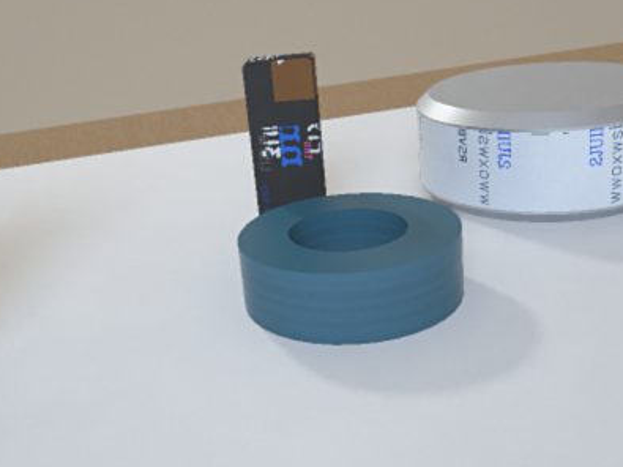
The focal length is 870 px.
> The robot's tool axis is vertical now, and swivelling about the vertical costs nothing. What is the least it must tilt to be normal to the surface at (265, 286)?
90°.
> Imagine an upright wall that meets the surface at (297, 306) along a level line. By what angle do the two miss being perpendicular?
90°.
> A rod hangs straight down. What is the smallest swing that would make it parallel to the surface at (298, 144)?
0°.
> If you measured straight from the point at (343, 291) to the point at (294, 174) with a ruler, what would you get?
0.07 m.
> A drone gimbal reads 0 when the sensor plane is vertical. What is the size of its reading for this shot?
21°.
